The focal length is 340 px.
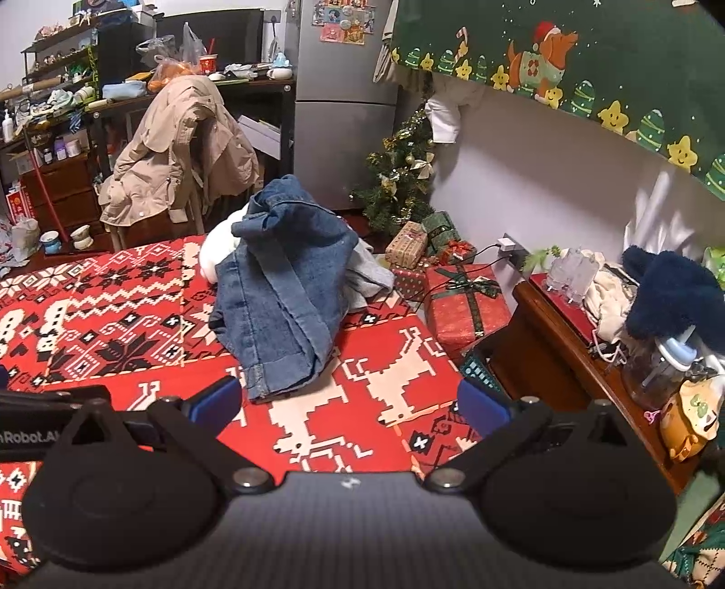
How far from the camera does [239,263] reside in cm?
37.8

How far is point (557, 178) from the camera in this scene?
2.624 ft

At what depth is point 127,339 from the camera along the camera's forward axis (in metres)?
0.390

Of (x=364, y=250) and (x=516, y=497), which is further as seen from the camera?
(x=364, y=250)

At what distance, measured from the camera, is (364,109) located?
1.426 m

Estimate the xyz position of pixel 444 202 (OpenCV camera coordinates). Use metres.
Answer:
(0.418, -0.422, 1.408)

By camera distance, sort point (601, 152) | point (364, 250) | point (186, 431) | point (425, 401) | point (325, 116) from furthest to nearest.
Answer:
point (325, 116) > point (601, 152) > point (364, 250) > point (425, 401) > point (186, 431)

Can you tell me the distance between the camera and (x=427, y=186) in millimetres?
1479

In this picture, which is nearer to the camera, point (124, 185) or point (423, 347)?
point (423, 347)

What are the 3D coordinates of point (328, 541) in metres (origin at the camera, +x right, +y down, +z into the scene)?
(-0.003, 0.036, 0.040)

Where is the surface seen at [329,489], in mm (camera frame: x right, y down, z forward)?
(-4, 34, 53)

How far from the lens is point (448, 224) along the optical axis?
1.279 m

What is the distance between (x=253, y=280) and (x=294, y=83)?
1328 mm

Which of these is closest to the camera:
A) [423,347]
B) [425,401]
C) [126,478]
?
[126,478]

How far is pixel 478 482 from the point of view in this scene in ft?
0.175

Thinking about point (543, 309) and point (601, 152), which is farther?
point (601, 152)

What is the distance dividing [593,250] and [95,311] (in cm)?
111.9

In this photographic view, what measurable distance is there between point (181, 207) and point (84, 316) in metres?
0.674

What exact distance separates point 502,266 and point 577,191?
1.335 feet

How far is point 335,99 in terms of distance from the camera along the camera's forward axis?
4.458 feet

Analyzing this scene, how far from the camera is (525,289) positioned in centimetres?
56.9

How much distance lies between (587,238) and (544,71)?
18.18 inches

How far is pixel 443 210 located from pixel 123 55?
1731 mm
